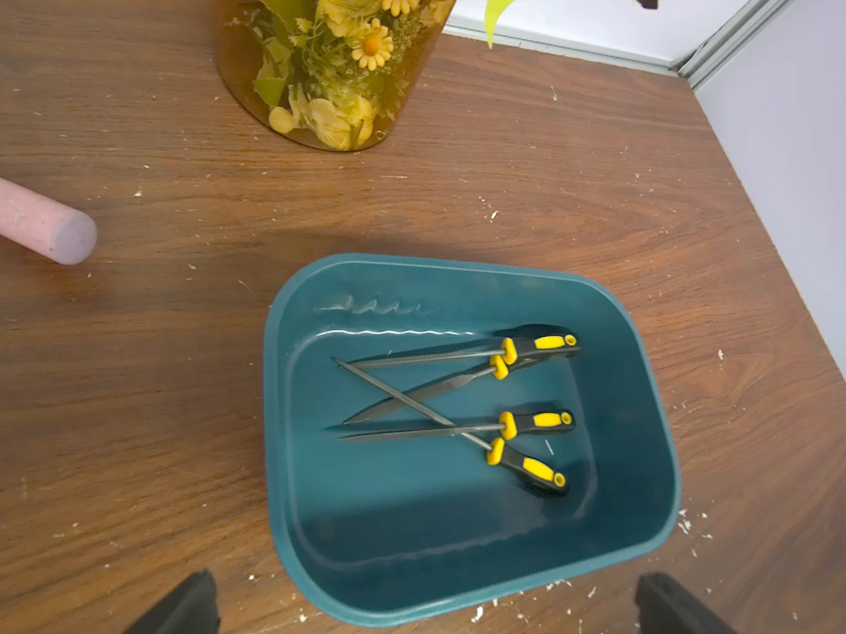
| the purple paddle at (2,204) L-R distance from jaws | Left: 19.5 cm. |
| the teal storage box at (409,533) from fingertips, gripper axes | Left: 0.7 cm, down: 12.3 cm, forward: 11.7 cm. |
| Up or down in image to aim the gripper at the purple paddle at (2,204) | Up. |
